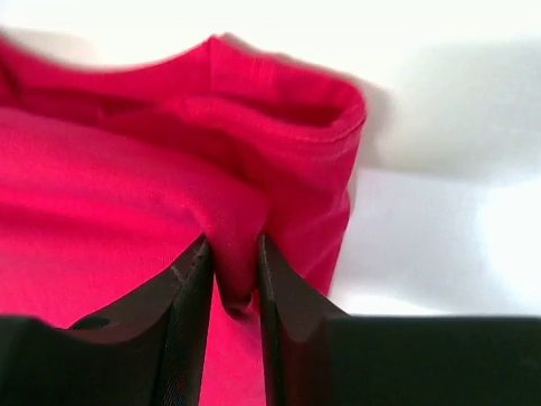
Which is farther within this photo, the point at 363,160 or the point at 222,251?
the point at 363,160

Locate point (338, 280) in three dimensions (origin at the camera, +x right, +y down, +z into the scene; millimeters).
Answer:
(29, 33, 194)

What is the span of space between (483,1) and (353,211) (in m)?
0.084

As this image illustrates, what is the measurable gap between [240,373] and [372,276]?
0.251 ft

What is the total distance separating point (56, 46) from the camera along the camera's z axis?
0.604ft

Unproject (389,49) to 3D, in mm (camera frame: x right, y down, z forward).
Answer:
(39, -51, 145)

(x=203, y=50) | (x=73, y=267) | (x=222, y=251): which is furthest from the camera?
(x=73, y=267)

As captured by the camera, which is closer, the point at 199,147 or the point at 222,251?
the point at 222,251

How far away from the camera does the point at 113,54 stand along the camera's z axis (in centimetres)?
17.7

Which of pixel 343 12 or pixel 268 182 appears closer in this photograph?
pixel 343 12

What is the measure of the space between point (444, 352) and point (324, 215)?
0.451 ft

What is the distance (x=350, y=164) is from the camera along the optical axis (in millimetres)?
163

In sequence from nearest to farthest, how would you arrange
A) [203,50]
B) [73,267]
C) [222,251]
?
[222,251], [203,50], [73,267]

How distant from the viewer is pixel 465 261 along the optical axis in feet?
0.562

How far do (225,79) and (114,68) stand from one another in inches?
2.06

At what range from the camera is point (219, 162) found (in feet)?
0.560

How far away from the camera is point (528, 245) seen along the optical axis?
161mm

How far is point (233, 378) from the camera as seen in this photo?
20.9 centimetres

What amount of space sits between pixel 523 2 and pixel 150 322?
134 millimetres

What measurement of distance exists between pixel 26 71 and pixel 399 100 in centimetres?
16.2

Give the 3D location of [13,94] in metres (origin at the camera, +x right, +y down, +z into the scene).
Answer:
(-0.119, -0.050, 0.196)

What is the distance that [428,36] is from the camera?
13.9 centimetres

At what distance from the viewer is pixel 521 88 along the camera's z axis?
0.139 meters
